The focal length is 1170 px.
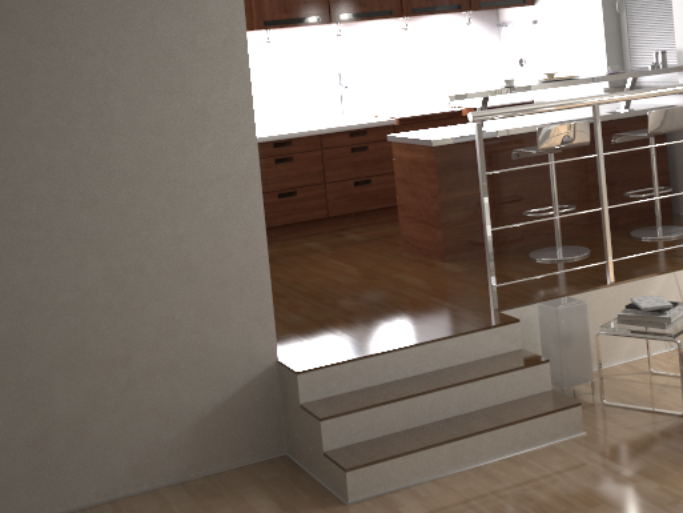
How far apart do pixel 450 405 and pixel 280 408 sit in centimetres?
83

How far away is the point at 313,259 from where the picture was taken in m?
8.10

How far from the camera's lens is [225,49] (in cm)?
545

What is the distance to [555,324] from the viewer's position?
19.8ft

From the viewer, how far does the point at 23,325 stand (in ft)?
17.4

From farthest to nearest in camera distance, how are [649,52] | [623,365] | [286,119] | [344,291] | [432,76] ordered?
[432,76] → [286,119] → [649,52] → [344,291] → [623,365]

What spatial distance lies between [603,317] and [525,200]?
141cm

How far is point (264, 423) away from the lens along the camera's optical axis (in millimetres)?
5801

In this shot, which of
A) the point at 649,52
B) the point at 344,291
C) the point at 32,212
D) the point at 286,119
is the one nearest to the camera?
the point at 32,212

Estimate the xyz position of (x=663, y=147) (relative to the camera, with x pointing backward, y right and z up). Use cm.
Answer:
(-808, 227, 75)

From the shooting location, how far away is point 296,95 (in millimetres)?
9427

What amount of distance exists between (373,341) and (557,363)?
972 mm

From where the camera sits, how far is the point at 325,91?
9.33 metres

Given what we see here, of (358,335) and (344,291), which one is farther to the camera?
(344,291)

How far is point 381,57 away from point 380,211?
54.2 inches

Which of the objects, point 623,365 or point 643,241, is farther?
point 643,241

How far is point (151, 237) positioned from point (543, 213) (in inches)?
111

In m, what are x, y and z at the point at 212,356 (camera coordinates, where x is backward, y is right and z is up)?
(-5.65, -0.59, -0.45)

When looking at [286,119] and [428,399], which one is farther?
[286,119]

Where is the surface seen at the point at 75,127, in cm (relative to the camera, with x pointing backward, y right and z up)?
(-525, -117, 58)

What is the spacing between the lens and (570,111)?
8.35 metres

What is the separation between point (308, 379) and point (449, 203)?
2.25 metres

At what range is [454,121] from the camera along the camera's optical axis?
9.32 m
